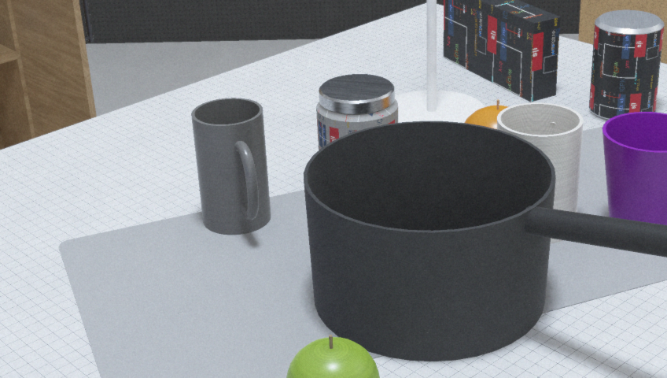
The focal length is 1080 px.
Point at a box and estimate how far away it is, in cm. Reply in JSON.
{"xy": [504, 44], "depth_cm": 129.3}
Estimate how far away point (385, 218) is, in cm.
98.5
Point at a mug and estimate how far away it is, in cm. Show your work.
Position in the image: (231, 165)
Edges: (225, 99), (240, 234)
Apparent span = sqrt((240 - 225)**2 + (234 - 99)**2) = 136 px
Real span ~ 12.9 cm
Depth = focal length * real span / apparent span = 1080 * 12.9 / 136 = 102.4 cm
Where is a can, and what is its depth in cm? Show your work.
Position in the image: (625, 63)
Edges: (592, 63), (659, 68)
Apparent span = sqrt((659 - 592)**2 + (68 - 63)**2) = 67 px
Real span ~ 7.2 cm
Depth = focal length * real span / apparent span = 1080 * 7.2 / 67 = 116.1 cm
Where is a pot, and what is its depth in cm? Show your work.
Position in the image: (441, 269)
Edges: (309, 251), (642, 222)
Apparent span = sqrt((642 - 309)**2 + (251 - 222)**2) = 334 px
Real span ~ 26.1 cm
Depth = focal length * real span / apparent span = 1080 * 26.1 / 334 = 84.4 cm
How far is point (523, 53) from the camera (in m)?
1.264
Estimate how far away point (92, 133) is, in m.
1.249
